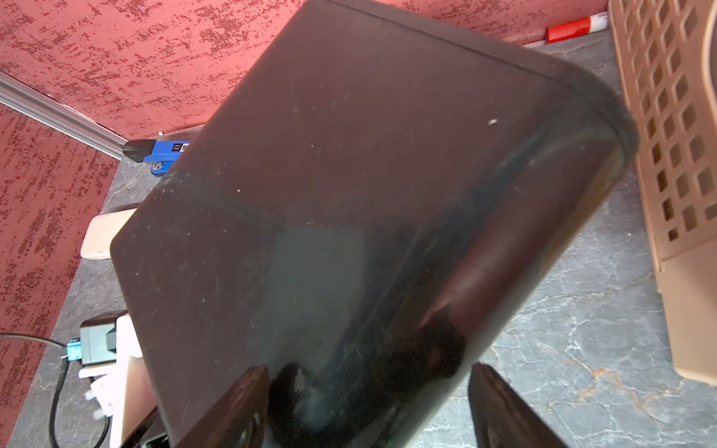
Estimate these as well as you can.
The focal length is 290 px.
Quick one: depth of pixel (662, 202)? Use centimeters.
~19.9 cm
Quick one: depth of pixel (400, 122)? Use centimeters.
~11.9 cm
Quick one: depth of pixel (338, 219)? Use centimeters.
~11.4 cm
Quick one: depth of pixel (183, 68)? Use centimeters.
~43.0 cm
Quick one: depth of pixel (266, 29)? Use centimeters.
~35.4 cm
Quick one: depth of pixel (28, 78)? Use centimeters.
~49.5 cm
